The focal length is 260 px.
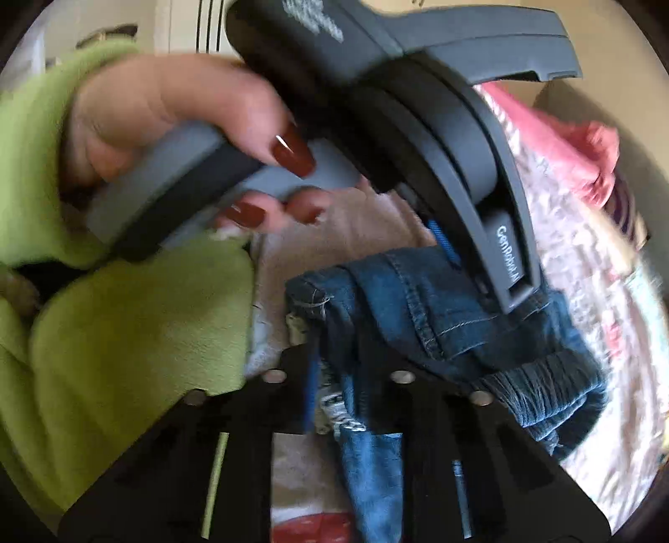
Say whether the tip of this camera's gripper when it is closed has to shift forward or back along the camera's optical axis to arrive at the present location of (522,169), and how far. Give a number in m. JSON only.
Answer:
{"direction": "forward", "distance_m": 0.226}

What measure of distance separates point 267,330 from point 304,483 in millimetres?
95

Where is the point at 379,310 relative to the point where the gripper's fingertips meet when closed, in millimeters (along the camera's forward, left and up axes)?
(-6, -21, 15)

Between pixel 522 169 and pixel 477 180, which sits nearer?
pixel 477 180

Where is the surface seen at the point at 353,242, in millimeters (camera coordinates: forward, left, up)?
(186, -14, 17)

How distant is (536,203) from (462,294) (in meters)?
0.320

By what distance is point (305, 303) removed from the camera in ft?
0.423

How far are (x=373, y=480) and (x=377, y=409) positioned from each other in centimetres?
6.5

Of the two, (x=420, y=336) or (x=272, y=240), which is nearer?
(x=420, y=336)

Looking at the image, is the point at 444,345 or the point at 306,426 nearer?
the point at 306,426

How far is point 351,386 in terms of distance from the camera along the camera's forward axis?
0.105 m

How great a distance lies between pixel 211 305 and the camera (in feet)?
0.391

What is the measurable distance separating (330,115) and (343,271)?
3.93 inches

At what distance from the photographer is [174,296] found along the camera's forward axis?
10.8 centimetres

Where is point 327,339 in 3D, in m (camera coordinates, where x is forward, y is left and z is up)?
(0.118, 0.003, -0.034)

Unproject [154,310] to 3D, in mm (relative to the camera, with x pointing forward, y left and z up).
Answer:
(98, 84, -20)

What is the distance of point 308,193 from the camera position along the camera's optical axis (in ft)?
0.291

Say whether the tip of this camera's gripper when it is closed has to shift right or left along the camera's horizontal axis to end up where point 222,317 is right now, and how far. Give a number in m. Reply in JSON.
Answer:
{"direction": "left", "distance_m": 0.058}

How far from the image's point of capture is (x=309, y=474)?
0.104 meters

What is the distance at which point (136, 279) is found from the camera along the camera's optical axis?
0.100 metres

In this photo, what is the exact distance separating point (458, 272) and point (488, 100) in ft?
1.789

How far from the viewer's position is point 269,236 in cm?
17.8

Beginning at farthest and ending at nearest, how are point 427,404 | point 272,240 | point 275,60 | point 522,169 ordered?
1. point 522,169
2. point 272,240
3. point 427,404
4. point 275,60

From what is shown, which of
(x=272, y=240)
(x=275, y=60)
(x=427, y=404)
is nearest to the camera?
(x=275, y=60)

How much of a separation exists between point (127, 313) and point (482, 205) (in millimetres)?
141

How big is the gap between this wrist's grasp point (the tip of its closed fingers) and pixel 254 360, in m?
0.053

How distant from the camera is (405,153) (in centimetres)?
4.6
